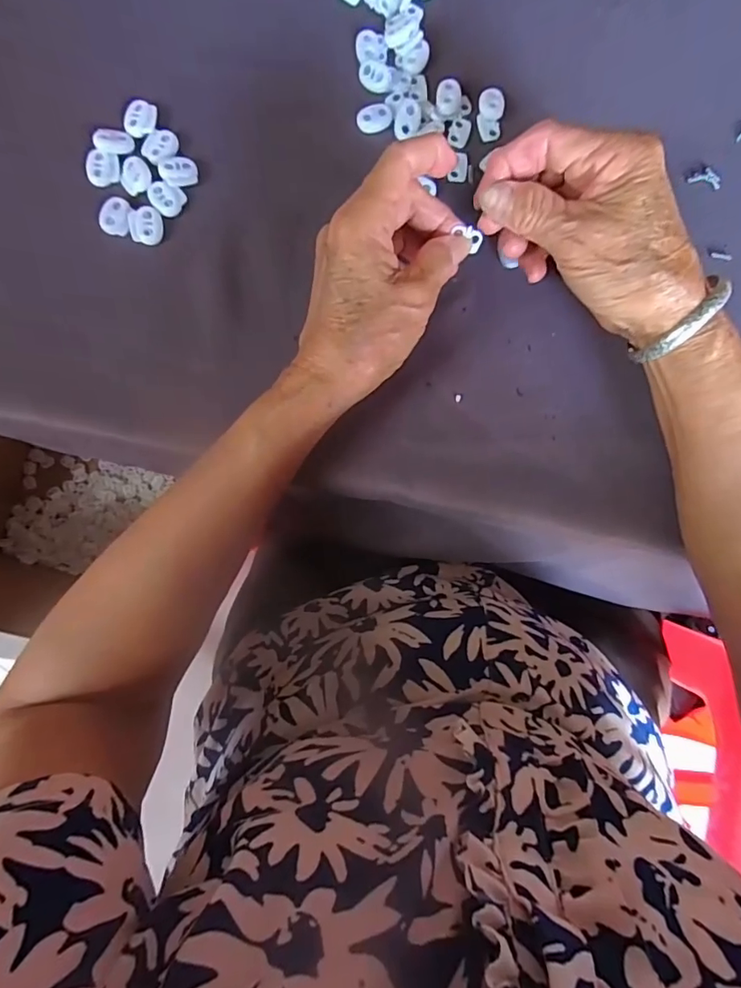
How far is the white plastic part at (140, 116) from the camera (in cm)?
30.6
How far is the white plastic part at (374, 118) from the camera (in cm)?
31.3
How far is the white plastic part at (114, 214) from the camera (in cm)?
30.2
